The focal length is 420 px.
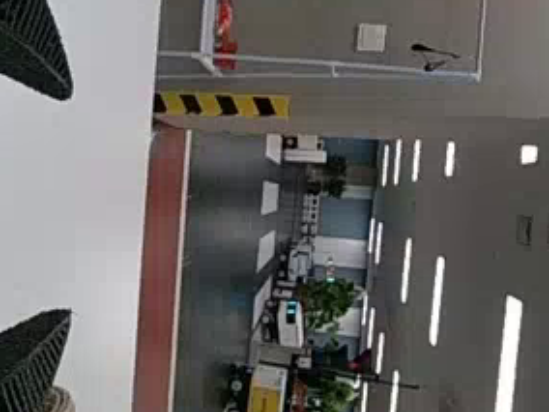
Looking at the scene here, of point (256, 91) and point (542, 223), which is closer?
point (256, 91)

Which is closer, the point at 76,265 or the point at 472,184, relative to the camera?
the point at 76,265

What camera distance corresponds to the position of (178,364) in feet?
11.059

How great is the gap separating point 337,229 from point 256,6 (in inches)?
477.61

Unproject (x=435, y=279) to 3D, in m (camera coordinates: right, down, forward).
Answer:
(2.388, 1.098, 6.485)

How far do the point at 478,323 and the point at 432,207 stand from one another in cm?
273.3

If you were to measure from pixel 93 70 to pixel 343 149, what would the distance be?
44.153 feet

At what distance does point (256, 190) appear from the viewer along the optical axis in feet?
20.302

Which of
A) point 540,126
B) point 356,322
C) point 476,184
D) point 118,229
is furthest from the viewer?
point 356,322

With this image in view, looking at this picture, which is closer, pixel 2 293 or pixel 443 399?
pixel 2 293

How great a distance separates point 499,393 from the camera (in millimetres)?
3810

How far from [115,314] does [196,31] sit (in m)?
1.896

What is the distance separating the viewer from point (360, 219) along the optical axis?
1377.1 cm

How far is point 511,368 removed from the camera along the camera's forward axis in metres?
3.681

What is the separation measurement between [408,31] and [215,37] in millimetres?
877

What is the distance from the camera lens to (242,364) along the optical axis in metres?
6.139

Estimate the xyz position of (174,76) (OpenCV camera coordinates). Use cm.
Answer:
(-50.1, -64.8, 205.0)

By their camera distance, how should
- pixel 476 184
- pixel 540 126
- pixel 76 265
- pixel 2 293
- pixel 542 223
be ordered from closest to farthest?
pixel 2 293
pixel 76 265
pixel 540 126
pixel 542 223
pixel 476 184

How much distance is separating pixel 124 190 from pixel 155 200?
7.569 feet

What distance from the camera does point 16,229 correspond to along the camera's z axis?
294mm

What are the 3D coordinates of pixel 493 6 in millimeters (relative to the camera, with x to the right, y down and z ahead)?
(955, -875, 1905)

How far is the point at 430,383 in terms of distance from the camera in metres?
6.346

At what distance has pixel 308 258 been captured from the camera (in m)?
9.967
